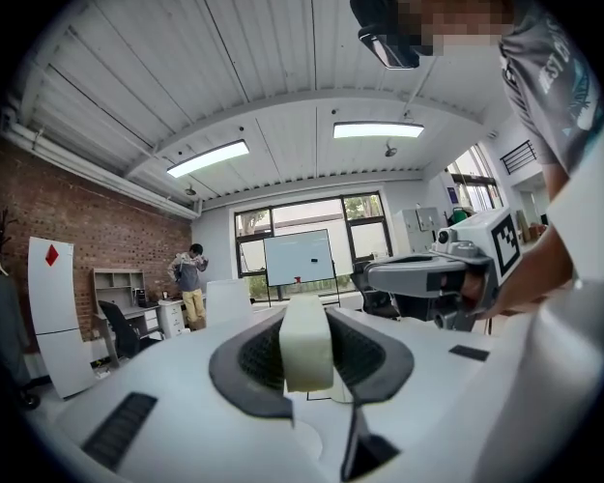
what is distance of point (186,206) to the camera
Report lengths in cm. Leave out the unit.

293.9

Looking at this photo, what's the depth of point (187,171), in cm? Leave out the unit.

150.6

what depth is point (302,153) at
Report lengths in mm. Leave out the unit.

2122

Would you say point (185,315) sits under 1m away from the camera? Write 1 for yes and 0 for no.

0

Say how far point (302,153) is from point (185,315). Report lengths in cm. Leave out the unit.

366.0

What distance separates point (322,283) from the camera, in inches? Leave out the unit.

115.0

